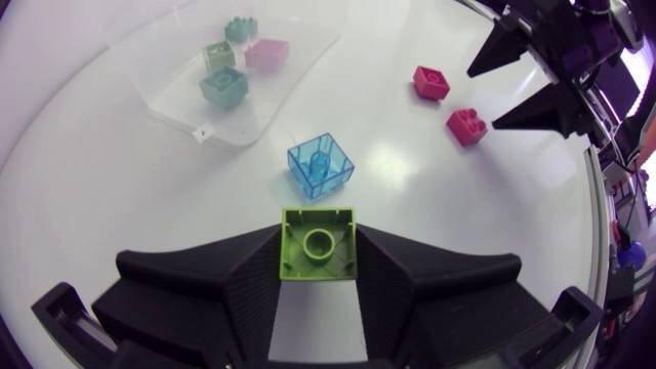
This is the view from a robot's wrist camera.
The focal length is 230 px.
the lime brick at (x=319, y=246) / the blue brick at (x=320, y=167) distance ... 2.3 in
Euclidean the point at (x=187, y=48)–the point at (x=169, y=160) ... 5.4 in
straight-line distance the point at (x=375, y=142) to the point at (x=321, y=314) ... 5.3 in
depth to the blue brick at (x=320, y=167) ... 5.8 in
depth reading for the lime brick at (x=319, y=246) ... 4.0 in
